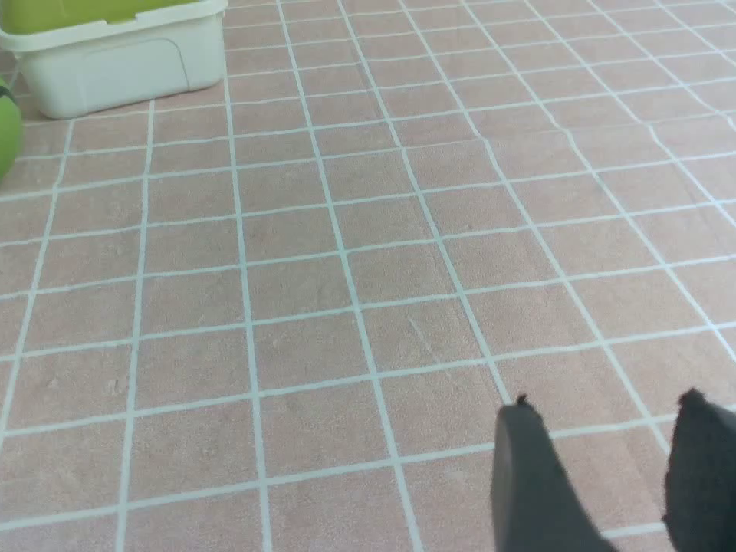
Compared with pixel (208, 412), is pixel (330, 80) closer to the camera?
=> nope
Compared with pixel (184, 60), is pixel (457, 501) closer to the camera?
=> yep
Compared with pixel (77, 504), is pixel (289, 277) closer to the camera?
=> nope
Where along the depth axis is pixel (720, 333), counting from the camera, in centimeters?
=> 29.8 centimetres
Say how far pixel (720, 333) is from pixel (208, 412). In centimeters, please.
=> 21.4 centimetres
Measure how far pixel (77, 504) and pixel (289, 277) are from each other. In centimeters, please.
=> 13.9 centimetres
